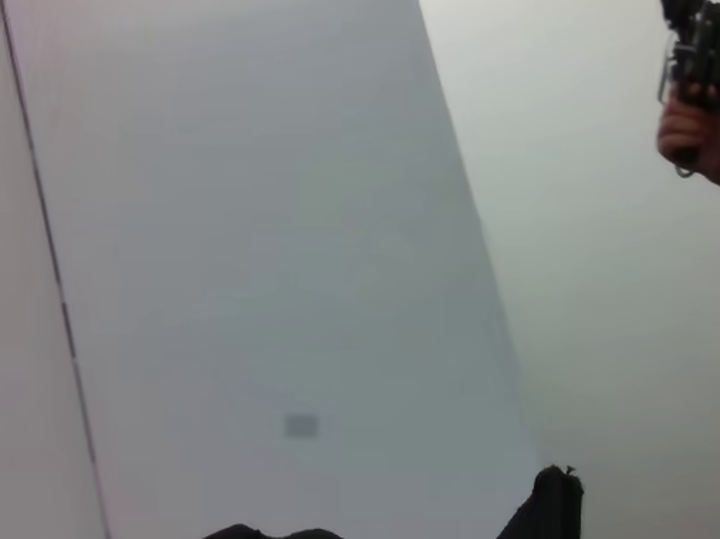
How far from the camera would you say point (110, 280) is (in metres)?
0.79

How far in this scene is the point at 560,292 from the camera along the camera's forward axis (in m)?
1.54

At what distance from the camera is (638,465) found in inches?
56.96

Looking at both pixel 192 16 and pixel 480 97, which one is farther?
pixel 480 97

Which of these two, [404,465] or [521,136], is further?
[521,136]

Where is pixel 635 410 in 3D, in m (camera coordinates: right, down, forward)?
(0.455, 0.234, 1.460)

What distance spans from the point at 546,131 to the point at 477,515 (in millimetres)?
976

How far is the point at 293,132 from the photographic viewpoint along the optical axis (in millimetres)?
831

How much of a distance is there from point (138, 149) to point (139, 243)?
3.64 inches

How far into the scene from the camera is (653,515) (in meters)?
1.43

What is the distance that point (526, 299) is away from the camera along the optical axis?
1.56 metres

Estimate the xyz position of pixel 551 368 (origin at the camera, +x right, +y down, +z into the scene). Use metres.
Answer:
(0.333, 0.172, 1.526)

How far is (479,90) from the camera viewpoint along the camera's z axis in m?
1.65

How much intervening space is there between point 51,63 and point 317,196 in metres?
0.29

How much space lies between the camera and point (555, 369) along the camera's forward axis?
1522 mm

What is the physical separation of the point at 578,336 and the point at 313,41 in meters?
0.86

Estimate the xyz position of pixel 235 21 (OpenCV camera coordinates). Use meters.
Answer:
(-0.123, -0.244, 0.850)

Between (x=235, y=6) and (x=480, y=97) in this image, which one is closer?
(x=235, y=6)

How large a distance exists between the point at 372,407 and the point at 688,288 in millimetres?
866

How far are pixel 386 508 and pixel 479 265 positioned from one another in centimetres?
23.6

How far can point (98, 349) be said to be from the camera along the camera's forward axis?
77.8 cm
